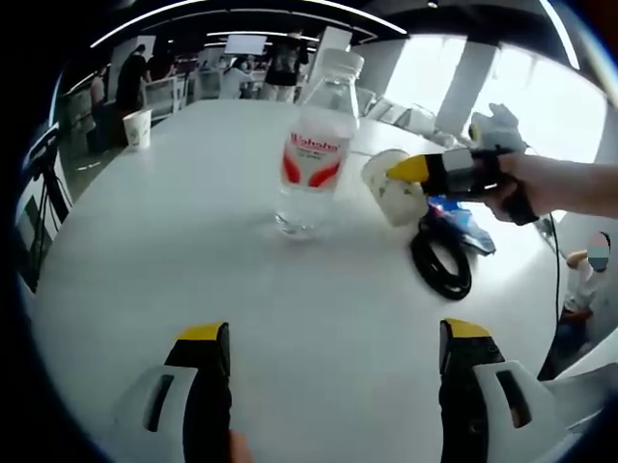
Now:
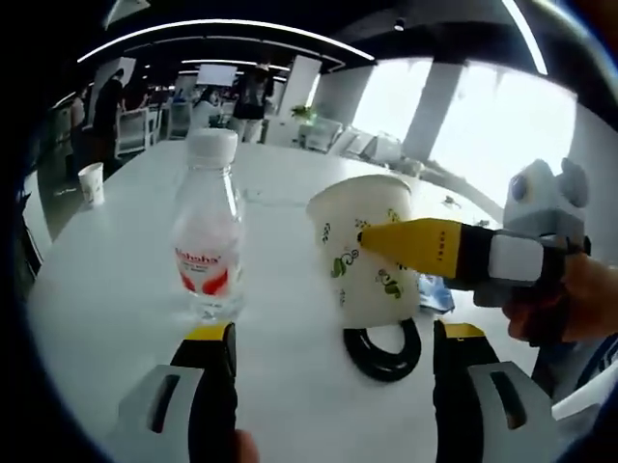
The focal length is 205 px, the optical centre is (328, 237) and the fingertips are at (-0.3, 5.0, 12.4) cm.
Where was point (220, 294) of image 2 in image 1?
[323, 189]
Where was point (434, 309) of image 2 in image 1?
[478, 249]
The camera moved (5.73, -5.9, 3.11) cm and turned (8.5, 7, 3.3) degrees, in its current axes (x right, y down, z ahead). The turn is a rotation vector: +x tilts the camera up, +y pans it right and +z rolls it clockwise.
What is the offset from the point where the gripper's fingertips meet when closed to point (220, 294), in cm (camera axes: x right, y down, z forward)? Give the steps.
Match in image 1: (323, 189)
Lens distortion: too large to triangulate
Depth ≈ 13.9 cm
Right of the camera ≈ -8.4 cm
Down from the camera ≈ 4.4 cm
Offset = (right, down, depth) - fingertips = (-8.4, 4.4, 13.9) - (-0.3, 5.0, 12.4) = (-8.1, -0.6, 1.5) cm
If I closed now, would that point be between the fingertips? no
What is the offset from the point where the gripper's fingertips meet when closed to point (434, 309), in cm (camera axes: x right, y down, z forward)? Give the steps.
Match in image 1: (478, 249)
Lens distortion: too large to triangulate
Depth ≈ 26.3 cm
Right of the camera ≈ 15.7 cm
Down from the camera ≈ 10.7 cm
Offset = (right, down, depth) - fingertips = (15.7, 10.7, 26.3) - (-0.3, 5.0, 12.4) = (16.0, 5.7, 13.9) cm
If I closed now, would that point be between the fingertips? no
